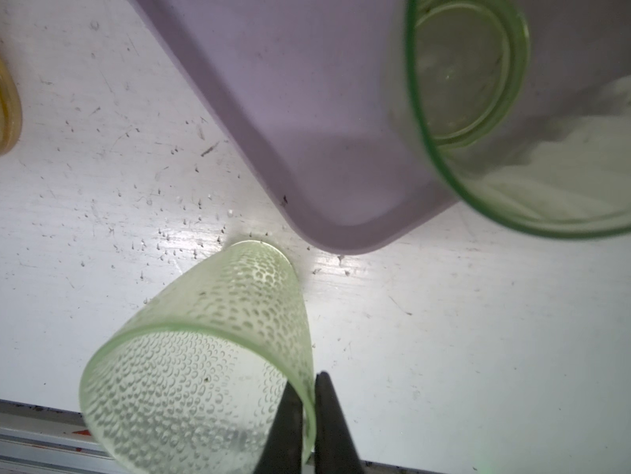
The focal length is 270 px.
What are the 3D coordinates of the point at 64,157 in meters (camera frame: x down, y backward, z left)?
(-0.038, -0.132, 0.129)

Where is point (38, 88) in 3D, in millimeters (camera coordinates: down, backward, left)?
(-65, -121, 131)

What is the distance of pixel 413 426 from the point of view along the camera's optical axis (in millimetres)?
196

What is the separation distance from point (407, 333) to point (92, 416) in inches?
5.93

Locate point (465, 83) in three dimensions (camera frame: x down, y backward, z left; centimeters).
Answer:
(-5.8, -10.8, -6.0)

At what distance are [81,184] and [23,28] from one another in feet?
0.212

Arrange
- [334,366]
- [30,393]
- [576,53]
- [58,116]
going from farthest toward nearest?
[30,393] > [334,366] > [58,116] > [576,53]

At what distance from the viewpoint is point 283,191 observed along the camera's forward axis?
127mm

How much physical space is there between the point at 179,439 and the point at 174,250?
8.6 cm

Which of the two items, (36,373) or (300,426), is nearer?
(300,426)

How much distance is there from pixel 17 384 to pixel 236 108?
267 millimetres

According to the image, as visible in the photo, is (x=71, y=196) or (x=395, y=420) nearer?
(x=71, y=196)

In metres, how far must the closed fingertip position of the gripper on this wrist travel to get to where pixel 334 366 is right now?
0.090

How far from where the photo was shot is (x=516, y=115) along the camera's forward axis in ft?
0.372

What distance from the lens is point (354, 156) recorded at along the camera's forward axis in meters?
0.123

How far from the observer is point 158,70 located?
0.379ft

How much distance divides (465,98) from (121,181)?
6.58 inches

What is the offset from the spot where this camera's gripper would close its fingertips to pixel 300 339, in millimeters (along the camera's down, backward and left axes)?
(-16, 3, 2)

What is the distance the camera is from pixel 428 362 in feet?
0.565

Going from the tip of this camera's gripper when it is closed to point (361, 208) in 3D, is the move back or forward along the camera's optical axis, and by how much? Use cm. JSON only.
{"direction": "forward", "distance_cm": 3.8}

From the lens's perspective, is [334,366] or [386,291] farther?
[334,366]

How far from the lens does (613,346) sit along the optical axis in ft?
0.525

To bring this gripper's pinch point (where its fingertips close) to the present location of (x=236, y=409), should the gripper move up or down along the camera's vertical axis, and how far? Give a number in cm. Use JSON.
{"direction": "down", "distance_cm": 2.0}

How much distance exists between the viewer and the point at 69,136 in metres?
0.128

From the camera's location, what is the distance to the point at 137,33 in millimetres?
111

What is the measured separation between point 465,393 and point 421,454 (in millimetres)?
66

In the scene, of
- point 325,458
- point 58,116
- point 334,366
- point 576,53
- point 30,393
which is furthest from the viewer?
point 30,393
